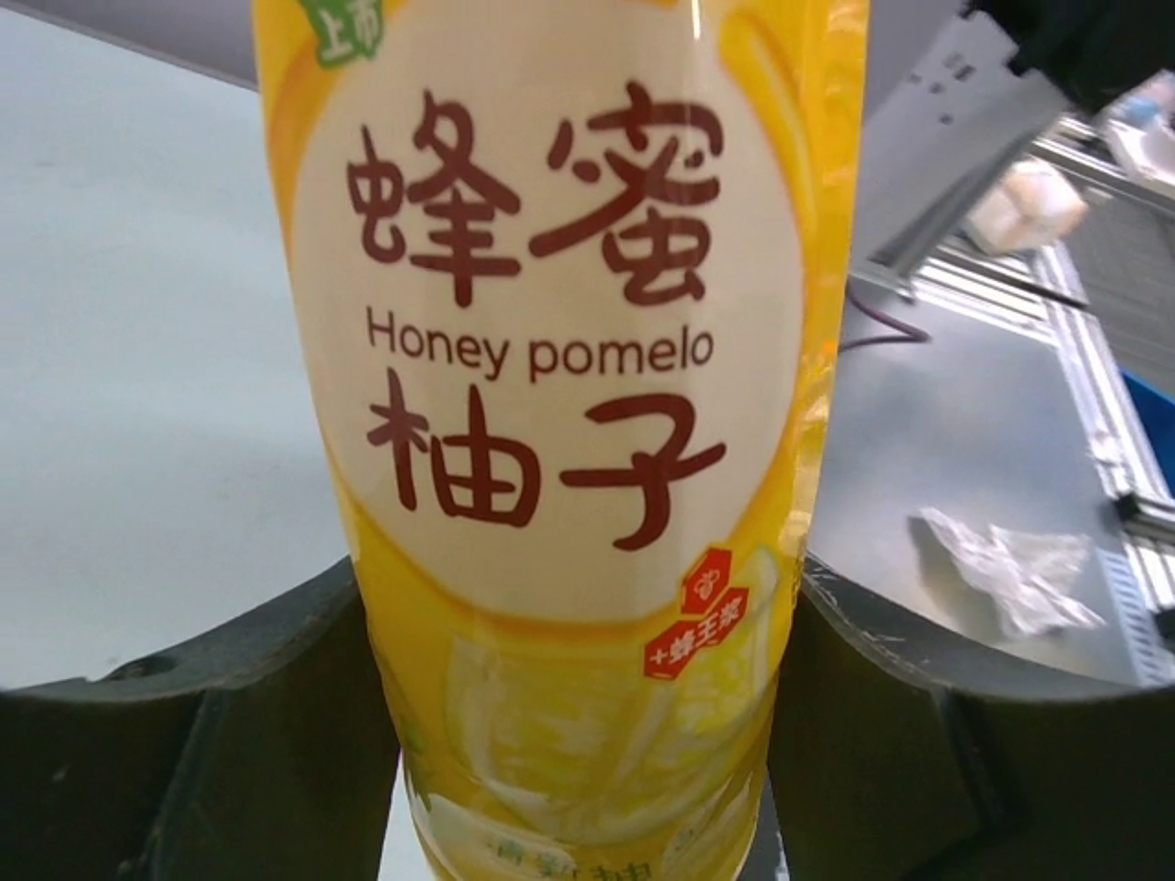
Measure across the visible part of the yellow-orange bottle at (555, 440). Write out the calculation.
Real size: about 5.6 cm
Edges: (324, 440), (821, 440)
Size in the image = 821 - 324 = 497 px
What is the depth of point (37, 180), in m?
0.549
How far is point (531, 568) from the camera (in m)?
0.073
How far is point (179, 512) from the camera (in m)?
0.445
